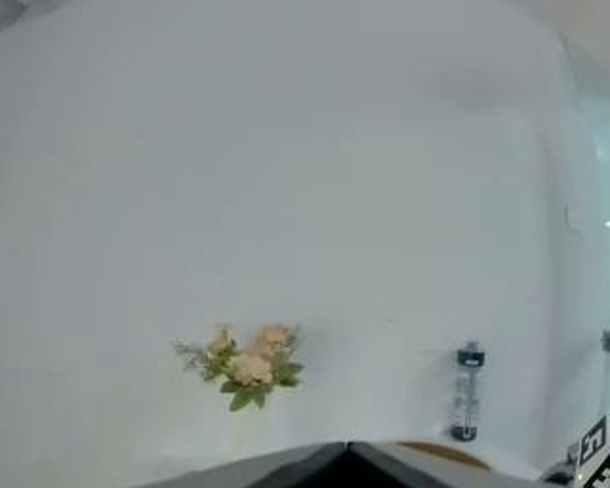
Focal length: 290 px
The estimated depth of the spot at [130, 435] from the camera is 514 millimetres.
Of the spot at [456, 315] and the spot at [582, 159], the one with the larger depth is the spot at [582, 159].
Subtracting the depth of the spot at [98, 233] from that of the spot at [584, 279] gives 161 millimetres.
